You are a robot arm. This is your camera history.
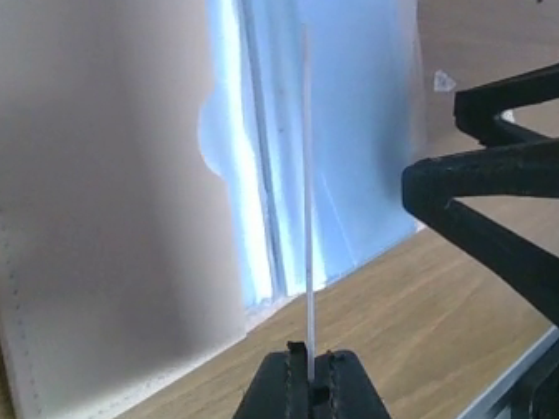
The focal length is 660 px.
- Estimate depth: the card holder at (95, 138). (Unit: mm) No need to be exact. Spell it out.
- one hundred thirty-two millimetres
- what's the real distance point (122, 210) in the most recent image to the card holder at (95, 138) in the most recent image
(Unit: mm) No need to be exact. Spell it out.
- sixteen millimetres
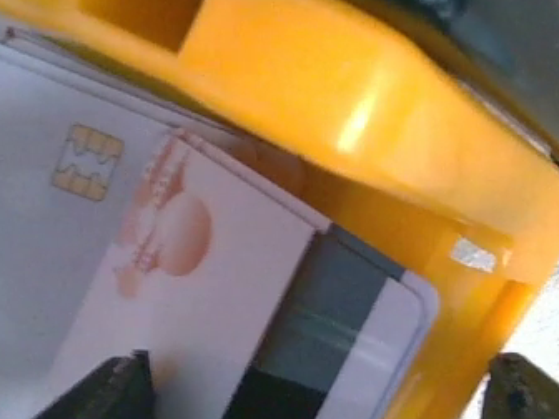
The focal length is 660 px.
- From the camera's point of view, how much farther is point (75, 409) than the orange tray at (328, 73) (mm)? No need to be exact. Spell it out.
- thirty-eight millimetres
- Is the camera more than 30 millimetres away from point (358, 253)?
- yep
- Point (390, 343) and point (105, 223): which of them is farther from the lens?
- point (105, 223)
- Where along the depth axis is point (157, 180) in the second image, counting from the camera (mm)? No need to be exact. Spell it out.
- one hundred four millimetres
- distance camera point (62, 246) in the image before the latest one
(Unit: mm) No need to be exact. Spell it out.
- one hundred twenty-nine millimetres
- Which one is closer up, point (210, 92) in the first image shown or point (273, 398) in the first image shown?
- point (273, 398) in the first image shown
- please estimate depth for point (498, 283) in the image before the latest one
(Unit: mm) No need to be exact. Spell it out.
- three hundred five millimetres
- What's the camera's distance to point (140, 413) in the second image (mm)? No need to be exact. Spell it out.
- ninety-seven millimetres
